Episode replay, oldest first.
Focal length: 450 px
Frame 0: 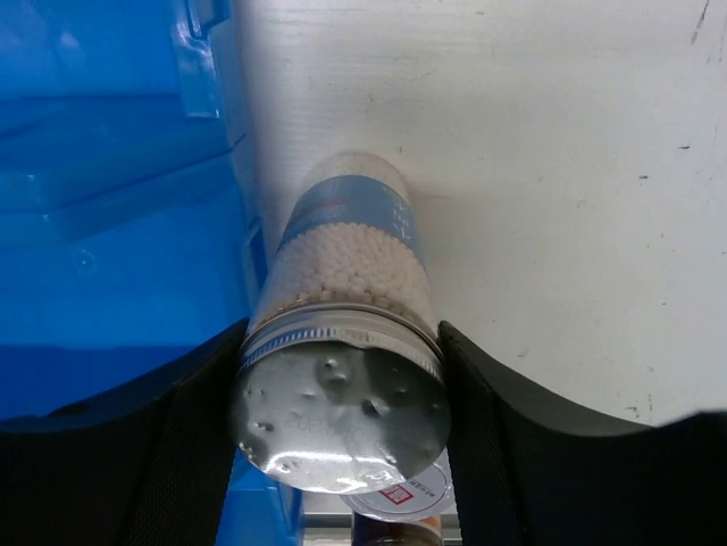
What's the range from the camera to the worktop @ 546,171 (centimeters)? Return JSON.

{"result_cm": 22.7}

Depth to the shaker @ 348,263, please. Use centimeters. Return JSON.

{"result_cm": 12.8}

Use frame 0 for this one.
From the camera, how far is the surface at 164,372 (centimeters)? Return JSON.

{"result_cm": 9.7}

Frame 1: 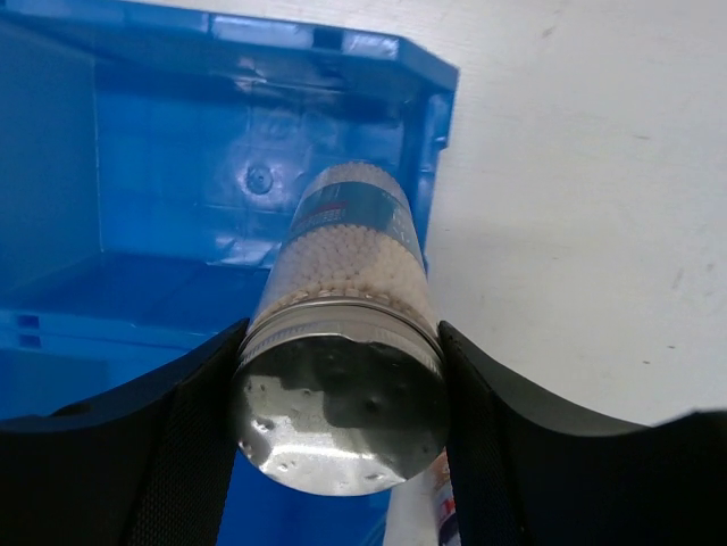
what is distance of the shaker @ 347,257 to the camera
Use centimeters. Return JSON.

{"result_cm": 12.7}

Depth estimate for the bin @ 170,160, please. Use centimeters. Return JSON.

{"result_cm": 30.1}

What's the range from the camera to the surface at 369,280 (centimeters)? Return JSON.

{"result_cm": 11.8}

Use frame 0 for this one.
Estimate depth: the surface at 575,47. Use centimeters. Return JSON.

{"result_cm": 19.8}

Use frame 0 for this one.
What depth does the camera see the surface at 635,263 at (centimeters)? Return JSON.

{"result_cm": 25.4}

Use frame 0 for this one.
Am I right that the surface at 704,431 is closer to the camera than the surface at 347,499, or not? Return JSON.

{"result": true}

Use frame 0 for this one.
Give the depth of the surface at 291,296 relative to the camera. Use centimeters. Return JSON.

{"result_cm": 11.9}

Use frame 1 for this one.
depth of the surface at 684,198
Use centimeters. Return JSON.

{"result_cm": 31.4}

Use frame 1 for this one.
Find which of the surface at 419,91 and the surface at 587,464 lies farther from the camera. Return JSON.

{"result": "surface at 419,91"}

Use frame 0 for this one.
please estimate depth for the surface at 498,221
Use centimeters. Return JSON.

{"result_cm": 24.2}

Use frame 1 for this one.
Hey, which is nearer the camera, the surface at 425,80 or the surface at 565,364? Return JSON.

{"result": "surface at 425,80"}

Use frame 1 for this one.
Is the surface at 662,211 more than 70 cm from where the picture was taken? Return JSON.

{"result": false}

